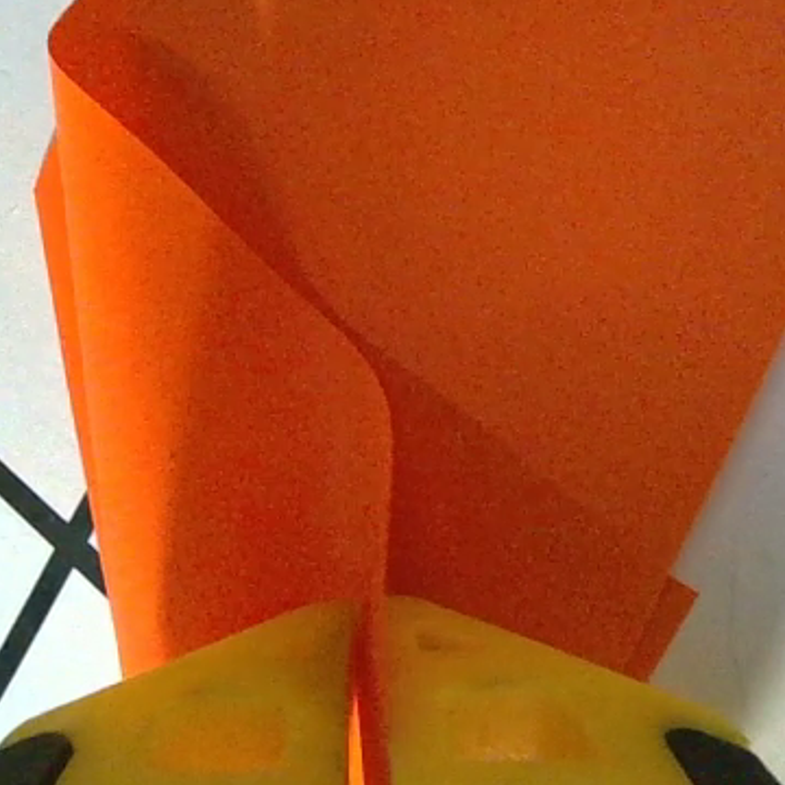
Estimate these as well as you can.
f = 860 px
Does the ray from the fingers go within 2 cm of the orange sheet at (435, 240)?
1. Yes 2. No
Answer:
2.
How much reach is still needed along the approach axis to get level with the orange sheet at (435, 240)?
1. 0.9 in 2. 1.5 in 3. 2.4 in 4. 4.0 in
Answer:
1.
